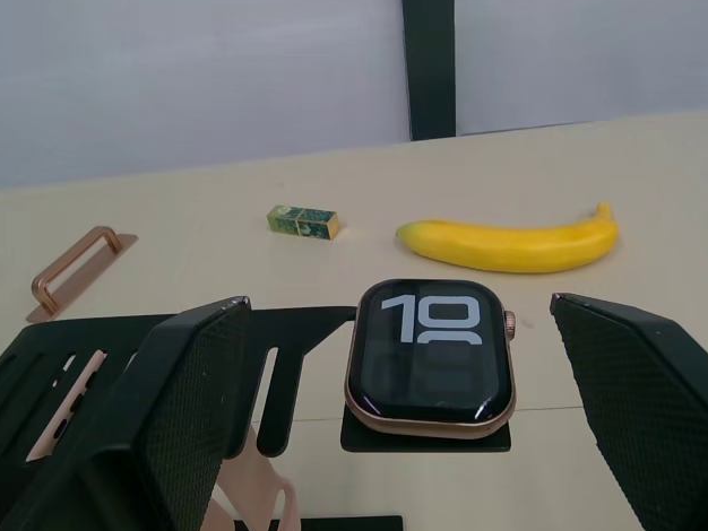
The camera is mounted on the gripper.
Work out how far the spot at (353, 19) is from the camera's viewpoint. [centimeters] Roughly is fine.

about 64 cm

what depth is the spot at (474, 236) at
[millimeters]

about 366 mm

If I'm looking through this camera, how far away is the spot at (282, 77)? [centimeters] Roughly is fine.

about 69 cm

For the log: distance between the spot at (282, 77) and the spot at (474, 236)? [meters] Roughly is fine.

about 0.47 m

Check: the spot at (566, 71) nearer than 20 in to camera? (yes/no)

no

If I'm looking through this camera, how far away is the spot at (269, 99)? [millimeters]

about 710 mm

